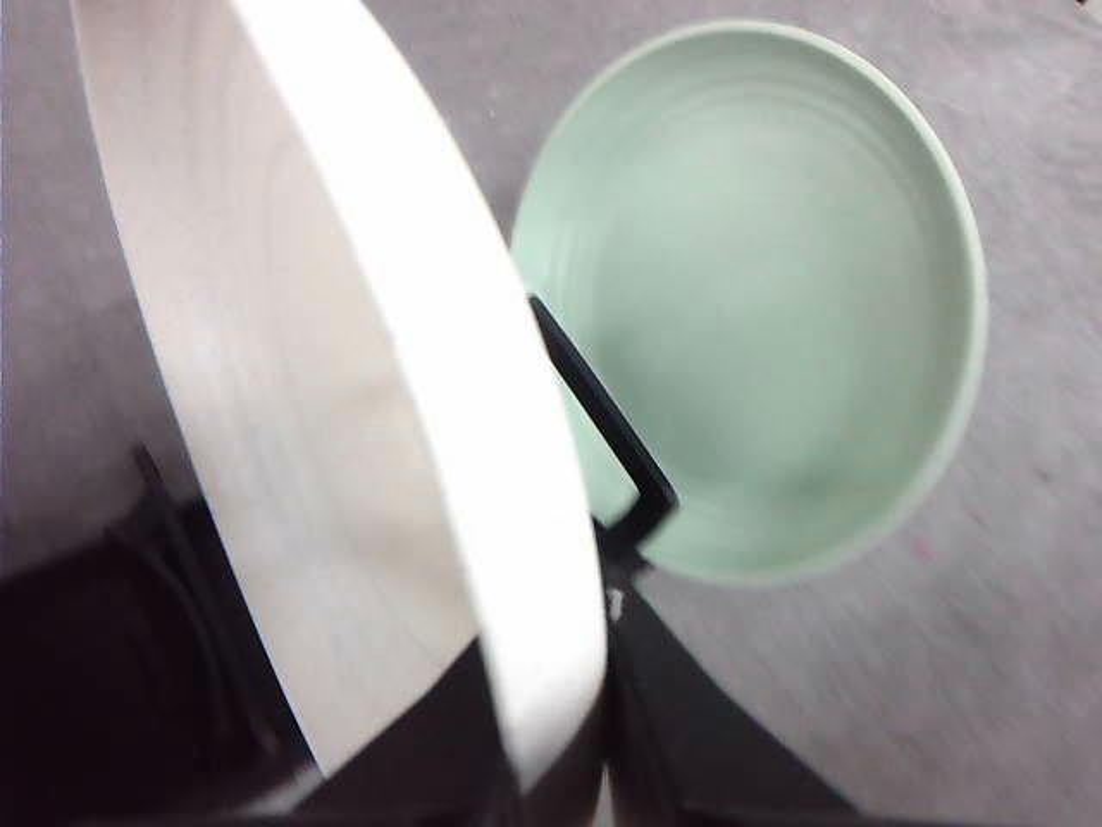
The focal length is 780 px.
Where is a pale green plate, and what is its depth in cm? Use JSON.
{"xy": [744, 231], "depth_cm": 29.4}
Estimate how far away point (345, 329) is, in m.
0.14
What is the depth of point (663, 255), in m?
0.32
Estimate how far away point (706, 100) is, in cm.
28.9
